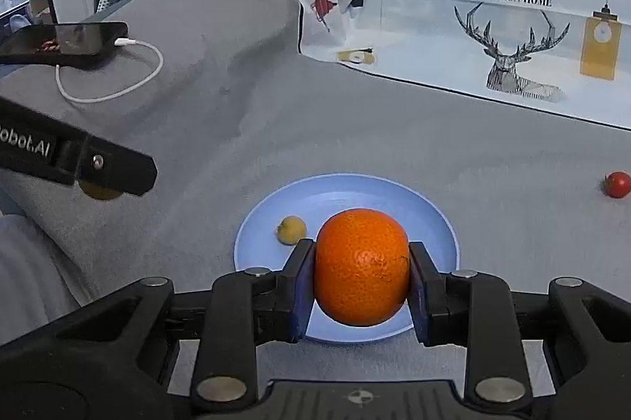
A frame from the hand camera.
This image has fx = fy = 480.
Is the blue plate at (315,200) farther from or closer to the camera than the orange fruit at (361,263)? State which.
A. farther B. closer
Answer:
A
width of the orange fruit at (361,263) more than 1 cm?
A. Yes B. No
Answer:
A
Find the blue plate at (315,200) in the image. Is the black phone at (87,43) to the right or left of it?
A. right B. left
Answer:
B
If the robot picked up the black phone, which horizontal direction would it need to carry it to reach the orange fruit at (361,263)?
A. right B. left
Answer:
A
in the photo, does the orange fruit at (361,263) have to go down or up to get to the black phone?
A. up B. down
Answer:
A
The black phone stays put; to reach it, must the orange fruit at (361,263) move farther from the camera or closer to it?
A. farther B. closer
Answer:
A
In the image, is the blue plate at (315,200) down or up with respect to the black phone?
A. up B. down
Answer:
B
